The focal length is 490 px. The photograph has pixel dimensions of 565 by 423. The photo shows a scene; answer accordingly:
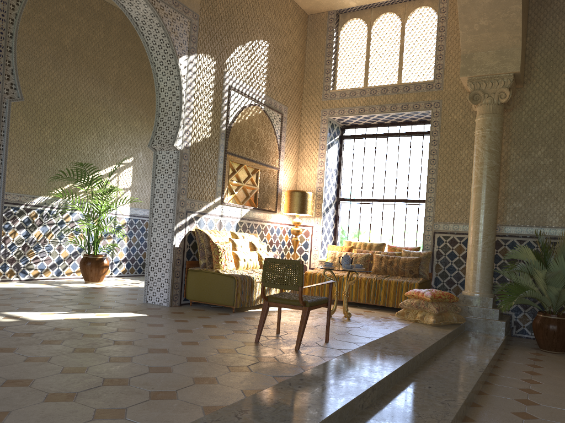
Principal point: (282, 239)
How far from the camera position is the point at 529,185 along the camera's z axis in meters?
11.1

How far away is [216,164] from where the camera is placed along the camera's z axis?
35.1ft

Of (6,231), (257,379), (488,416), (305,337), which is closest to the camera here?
(257,379)

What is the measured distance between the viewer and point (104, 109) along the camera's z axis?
46.5 ft

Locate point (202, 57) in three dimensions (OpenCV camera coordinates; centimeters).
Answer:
(-165, -375, 1008)

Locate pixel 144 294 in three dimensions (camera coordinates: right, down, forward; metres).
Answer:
(-2.79, 1.14, 9.90)

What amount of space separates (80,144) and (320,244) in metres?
7.22

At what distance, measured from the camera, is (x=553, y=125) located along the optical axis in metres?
10.9

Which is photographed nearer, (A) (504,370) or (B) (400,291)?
(A) (504,370)

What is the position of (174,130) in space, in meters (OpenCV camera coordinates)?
(-2.12, -2.14, 9.62)

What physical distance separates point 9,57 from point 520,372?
29.0ft

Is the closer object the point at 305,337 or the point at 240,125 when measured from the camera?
the point at 305,337

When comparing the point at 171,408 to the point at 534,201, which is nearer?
the point at 171,408

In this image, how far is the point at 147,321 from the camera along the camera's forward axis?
788cm

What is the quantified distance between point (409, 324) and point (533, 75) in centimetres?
648

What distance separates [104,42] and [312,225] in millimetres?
7981

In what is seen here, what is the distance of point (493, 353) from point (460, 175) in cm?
507

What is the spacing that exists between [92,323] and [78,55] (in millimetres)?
9003

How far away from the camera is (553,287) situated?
9.24 metres

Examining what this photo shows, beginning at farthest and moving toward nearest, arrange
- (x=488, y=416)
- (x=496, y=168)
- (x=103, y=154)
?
(x=103, y=154) > (x=496, y=168) > (x=488, y=416)

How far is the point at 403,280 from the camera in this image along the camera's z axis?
11164 mm

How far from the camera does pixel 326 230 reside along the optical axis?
45.7 feet

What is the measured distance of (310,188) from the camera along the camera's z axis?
45.2 feet
